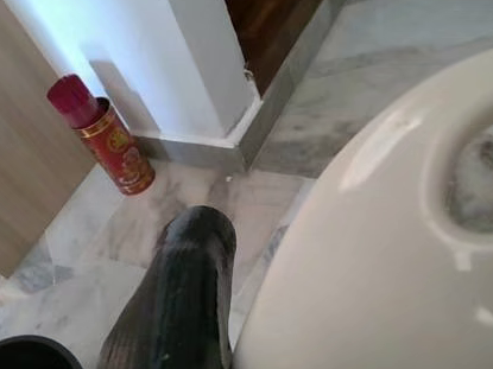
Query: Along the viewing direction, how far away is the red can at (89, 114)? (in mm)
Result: Approx. 1010 mm.
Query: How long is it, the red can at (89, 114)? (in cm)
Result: Approx. 31.6 cm.
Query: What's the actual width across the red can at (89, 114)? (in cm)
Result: Approx. 9.5 cm.
